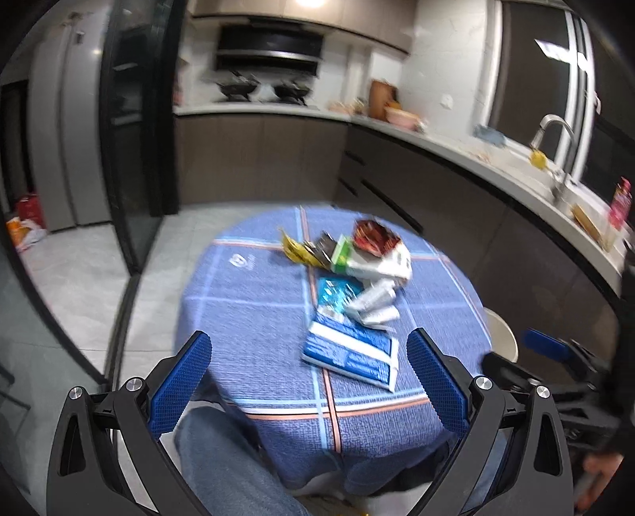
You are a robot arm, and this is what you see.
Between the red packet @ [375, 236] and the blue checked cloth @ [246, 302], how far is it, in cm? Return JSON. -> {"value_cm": 22.9}
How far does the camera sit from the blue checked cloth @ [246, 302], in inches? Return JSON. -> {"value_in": 13.7}
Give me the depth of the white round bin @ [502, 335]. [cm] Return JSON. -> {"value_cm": 51.4}
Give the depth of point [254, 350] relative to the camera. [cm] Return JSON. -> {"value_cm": 28.7}
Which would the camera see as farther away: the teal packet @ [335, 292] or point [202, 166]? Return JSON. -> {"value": "point [202, 166]"}
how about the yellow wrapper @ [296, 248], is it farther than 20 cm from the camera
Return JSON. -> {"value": true}
